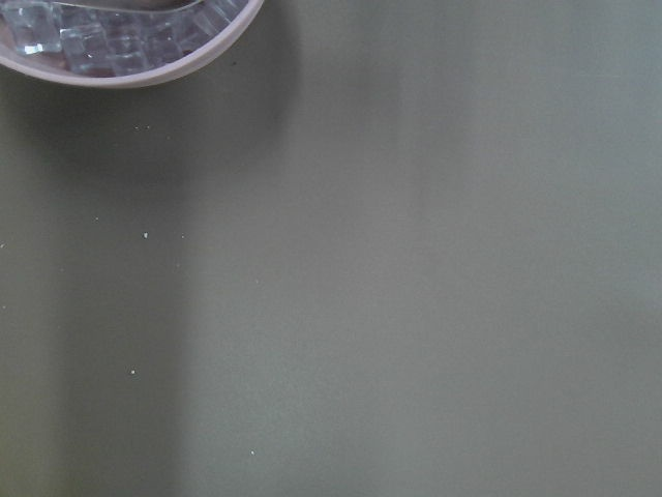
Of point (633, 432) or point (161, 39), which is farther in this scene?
point (633, 432)

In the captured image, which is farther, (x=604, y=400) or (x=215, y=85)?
(x=604, y=400)

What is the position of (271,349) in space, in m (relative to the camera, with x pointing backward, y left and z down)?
(-0.344, 0.044, 0.074)

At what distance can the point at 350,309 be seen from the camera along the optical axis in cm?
34.5

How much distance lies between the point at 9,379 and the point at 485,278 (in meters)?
0.346

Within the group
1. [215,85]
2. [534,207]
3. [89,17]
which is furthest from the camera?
[534,207]

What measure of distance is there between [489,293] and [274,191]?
0.568 ft

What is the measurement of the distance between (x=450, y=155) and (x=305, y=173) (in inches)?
4.09

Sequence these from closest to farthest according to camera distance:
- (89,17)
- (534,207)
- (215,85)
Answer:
1. (89,17)
2. (215,85)
3. (534,207)

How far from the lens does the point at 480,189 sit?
344 mm

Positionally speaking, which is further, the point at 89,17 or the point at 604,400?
the point at 604,400

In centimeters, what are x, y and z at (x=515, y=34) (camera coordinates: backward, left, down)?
(-33.6, -12.9, -14.9)

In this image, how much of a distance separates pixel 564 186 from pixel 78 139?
1.124ft

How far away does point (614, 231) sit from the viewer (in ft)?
1.159

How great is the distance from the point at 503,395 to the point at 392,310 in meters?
0.107

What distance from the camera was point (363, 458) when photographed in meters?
0.355

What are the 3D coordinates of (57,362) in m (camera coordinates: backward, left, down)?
(-0.335, 0.193, 0.081)

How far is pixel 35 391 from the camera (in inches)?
13.21

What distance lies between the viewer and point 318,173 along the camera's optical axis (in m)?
0.336

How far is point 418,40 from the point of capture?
1.091ft

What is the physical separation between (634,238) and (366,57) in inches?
9.36

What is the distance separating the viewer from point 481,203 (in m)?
0.345

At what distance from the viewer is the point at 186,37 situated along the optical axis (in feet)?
0.890
